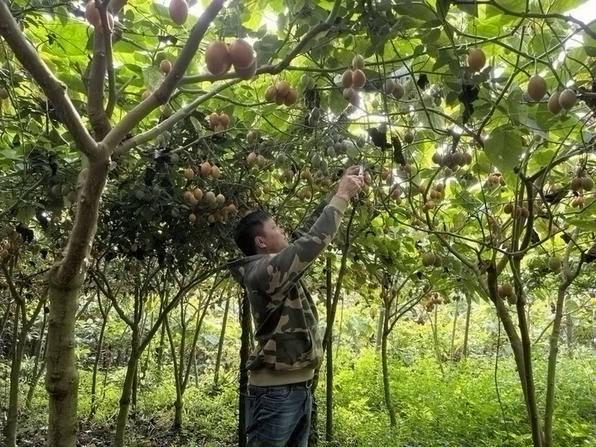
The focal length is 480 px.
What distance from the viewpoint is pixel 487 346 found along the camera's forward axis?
11.7 meters

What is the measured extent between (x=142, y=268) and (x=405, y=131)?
3.26 m

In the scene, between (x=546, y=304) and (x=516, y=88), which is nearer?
(x=516, y=88)

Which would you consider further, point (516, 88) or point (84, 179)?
point (516, 88)

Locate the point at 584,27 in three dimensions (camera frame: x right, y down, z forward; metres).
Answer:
(0.63, -0.43, 1.05)

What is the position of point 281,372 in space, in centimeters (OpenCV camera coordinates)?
(-6, 57, 184)

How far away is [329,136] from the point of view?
85.7 inches

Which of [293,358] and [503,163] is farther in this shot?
[293,358]

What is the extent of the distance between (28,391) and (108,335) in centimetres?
298

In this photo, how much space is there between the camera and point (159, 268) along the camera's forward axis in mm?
3451

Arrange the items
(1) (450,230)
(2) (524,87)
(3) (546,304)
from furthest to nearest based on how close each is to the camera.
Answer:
(3) (546,304), (1) (450,230), (2) (524,87)

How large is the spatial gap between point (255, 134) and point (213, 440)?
3681mm

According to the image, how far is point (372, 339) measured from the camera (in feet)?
33.8

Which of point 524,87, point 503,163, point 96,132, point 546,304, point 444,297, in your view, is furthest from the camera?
point 546,304

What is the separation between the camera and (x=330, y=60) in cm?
160

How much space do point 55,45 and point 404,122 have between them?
4.88ft

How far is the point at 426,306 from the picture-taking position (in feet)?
16.2

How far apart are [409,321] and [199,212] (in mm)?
8579

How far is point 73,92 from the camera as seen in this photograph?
2193 millimetres

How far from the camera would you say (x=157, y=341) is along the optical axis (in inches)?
348

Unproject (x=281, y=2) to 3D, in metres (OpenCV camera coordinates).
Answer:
(-0.05, -0.75, 1.64)

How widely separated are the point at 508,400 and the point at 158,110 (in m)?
4.63

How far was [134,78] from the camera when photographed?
1998mm
